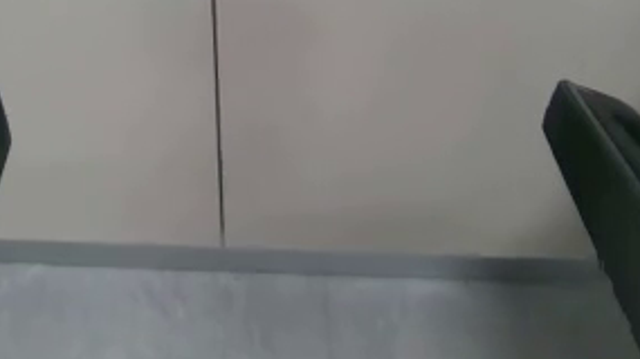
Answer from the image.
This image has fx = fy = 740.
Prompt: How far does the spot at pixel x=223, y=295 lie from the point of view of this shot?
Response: About 0.891 m from the camera.

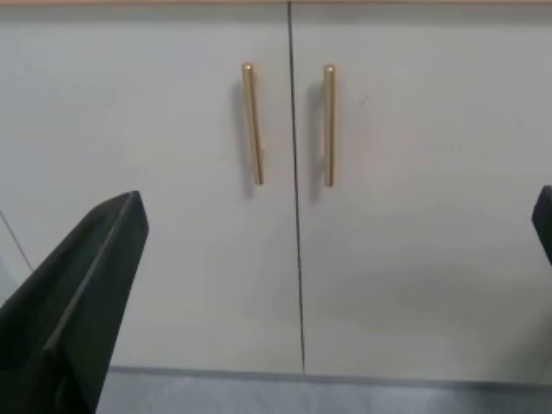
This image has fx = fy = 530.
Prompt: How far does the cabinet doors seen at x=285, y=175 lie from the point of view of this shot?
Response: About 0.647 m from the camera.

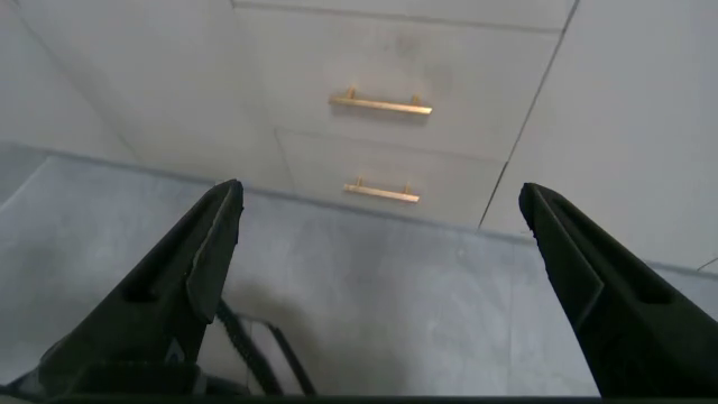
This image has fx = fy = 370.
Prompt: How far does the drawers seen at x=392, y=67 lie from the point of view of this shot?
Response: About 0.495 m from the camera.

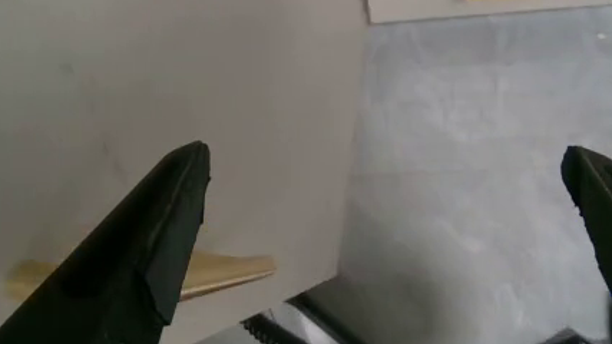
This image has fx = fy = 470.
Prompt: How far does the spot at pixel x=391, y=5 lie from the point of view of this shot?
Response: About 0.656 m from the camera.

